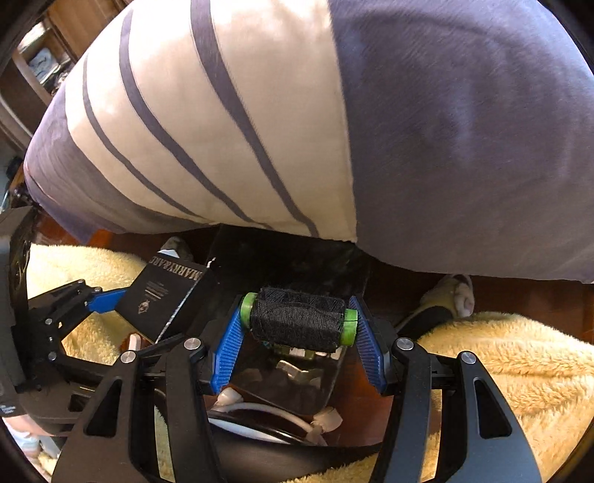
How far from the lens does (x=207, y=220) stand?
0.227 metres

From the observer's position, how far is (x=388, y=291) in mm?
414

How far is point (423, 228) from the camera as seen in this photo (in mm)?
134

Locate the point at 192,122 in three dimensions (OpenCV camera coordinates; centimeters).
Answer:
(-5.0, -5.8, 9.1)

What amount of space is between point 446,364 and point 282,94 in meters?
0.117

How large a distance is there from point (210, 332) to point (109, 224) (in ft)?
1.094

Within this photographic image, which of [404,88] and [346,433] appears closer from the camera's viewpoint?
[404,88]

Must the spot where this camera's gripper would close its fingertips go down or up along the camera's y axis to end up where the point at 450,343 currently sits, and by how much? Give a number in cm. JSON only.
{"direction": "down", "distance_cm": 8.2}

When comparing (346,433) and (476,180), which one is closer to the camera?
(476,180)

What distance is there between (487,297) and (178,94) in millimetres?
520

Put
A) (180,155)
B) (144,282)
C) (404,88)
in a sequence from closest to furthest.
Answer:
(404,88), (180,155), (144,282)

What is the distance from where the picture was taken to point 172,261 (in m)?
0.168

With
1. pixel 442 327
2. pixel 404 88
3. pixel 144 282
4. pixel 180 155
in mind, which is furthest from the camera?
pixel 442 327

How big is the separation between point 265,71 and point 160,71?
0.051 meters

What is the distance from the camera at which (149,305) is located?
0.456ft

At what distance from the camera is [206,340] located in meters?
0.077

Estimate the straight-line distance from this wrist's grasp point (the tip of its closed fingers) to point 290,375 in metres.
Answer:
0.328

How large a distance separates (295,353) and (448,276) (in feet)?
1.100

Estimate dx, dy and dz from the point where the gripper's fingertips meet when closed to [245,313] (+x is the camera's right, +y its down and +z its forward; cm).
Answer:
(-2.5, -0.5, -2.8)

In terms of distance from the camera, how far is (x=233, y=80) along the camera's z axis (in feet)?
0.224

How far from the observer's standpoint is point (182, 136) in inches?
3.94

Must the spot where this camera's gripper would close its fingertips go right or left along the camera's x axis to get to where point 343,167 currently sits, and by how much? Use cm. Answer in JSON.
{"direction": "right", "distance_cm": 2.2}

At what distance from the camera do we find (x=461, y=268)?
0.584ft

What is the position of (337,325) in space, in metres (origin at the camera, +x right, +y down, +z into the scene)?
(0.018, 0.034, 0.092)

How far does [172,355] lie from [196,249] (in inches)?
20.51

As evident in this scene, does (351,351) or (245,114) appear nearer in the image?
(245,114)

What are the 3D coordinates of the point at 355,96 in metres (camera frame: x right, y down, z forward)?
(0.020, -0.050, 0.064)
